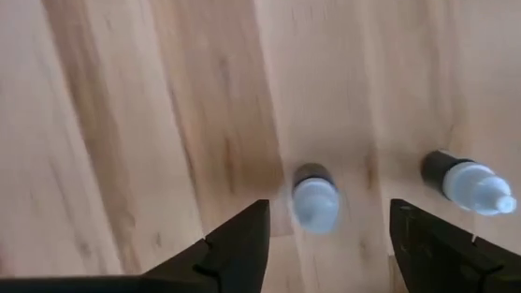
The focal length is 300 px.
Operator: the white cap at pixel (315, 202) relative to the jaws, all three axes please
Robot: Measured from the fingertips in the gripper frame, the white cap at pixel (315, 202) lies 0.006 m left, 0.004 m up and 0.001 m back.
